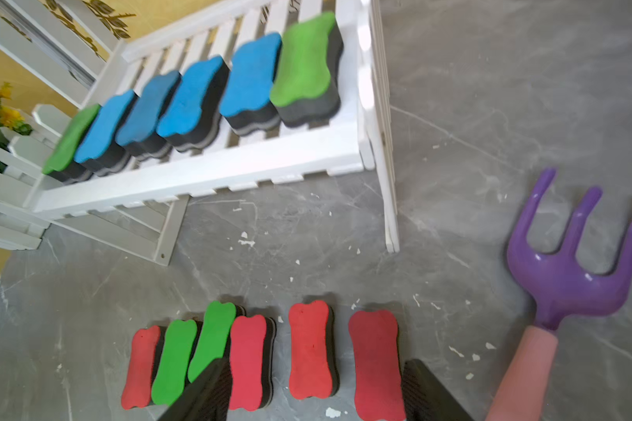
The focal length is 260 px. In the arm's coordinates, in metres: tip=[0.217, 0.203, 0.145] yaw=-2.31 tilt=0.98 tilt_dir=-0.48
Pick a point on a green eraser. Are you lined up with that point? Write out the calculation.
Green eraser: pixel (304, 96)
Where the gripper would land if it went straight down: (370, 371)
Error right in the image ~ -0.004 m
Error up in the image ~ 0.129 m
Image right, in the arm's axes = (cos(yaw), sin(yaw)) = (cos(-2.31), sin(-2.31)) = (-0.674, -0.739)
Image up, in the arm's axes = (-sin(yaw), cos(yaw)) = (0.739, -0.674)
Move = error right * image right + error up * image up = -0.004 * (-0.674, -0.739) + 0.129 * (0.739, -0.674) = (0.098, -0.084) m
Goal = tip + move = (0.217, 0.203) + (0.098, -0.084) = (0.315, 0.119) m
Distance to move = sqrt(0.098**2 + (-0.084)**2) = 0.129 m
Lined up (within 0.02 m)? 0.129 >= 0.02, so no
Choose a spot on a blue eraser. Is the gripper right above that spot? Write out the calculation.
Blue eraser: pixel (247, 108)
Where the gripper would land if it went straight down: (370, 371)
Error right in the image ~ -0.043 m
Error up in the image ~ 0.136 m
Image right, in the arm's axes = (cos(yaw), sin(yaw)) = (cos(-2.31), sin(-2.31)) = (-0.674, -0.739)
Image up, in the arm's axes = (-sin(yaw), cos(yaw)) = (0.739, -0.674)
Move = error right * image right + error up * image up = -0.043 * (-0.674, -0.739) + 0.136 * (0.739, -0.674) = (0.129, -0.060) m
Goal = tip + move = (0.217, 0.203) + (0.129, -0.060) = (0.346, 0.143) m
Distance to move = sqrt(0.129**2 + (-0.060)**2) = 0.142 m
Lined up (within 0.02 m)? 0.142 >= 0.02, so no
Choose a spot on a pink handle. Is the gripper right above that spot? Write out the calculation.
Pink handle: pixel (512, 418)
Where the gripper would land if it went straight down: (370, 371)
Error right in the image ~ 0.085 m
Error up in the image ~ -0.024 m
Image right, in the arm's axes = (cos(yaw), sin(yaw)) = (cos(-2.31), sin(-2.31)) = (-0.674, -0.739)
Image up, in the arm's axes = (-sin(yaw), cos(yaw)) = (0.739, -0.674)
Move = error right * image right + error up * image up = 0.085 * (-0.674, -0.739) + (-0.024) * (0.739, -0.674) = (-0.075, -0.047) m
Goal = tip + move = (0.217, 0.203) + (-0.075, -0.047) = (0.142, 0.156) m
Distance to move = sqrt((-0.075)**2 + (-0.047)**2) = 0.089 m
Lined up (within 0.02 m)? 0.089 >= 0.02, so no
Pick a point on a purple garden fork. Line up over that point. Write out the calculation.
Purple garden fork: pixel (567, 290)
Where the gripper would land if it went straight down: (370, 371)
Error right in the image ~ 0.142 m
Error up in the image ~ 0.049 m
Image right, in the arm's axes = (cos(yaw), sin(yaw)) = (cos(-2.31), sin(-2.31)) = (-0.674, -0.739)
Image up, in the arm's axes = (-sin(yaw), cos(yaw)) = (0.739, -0.674)
Move = error right * image right + error up * image up = 0.142 * (-0.674, -0.739) + 0.049 * (0.739, -0.674) = (-0.059, -0.138) m
Goal = tip + move = (0.217, 0.203) + (-0.059, -0.138) = (0.158, 0.065) m
Distance to move = sqrt((-0.059)**2 + (-0.138)**2) = 0.150 m
Lined up before moving (within 0.02 m)? 0.150 >= 0.02, so no
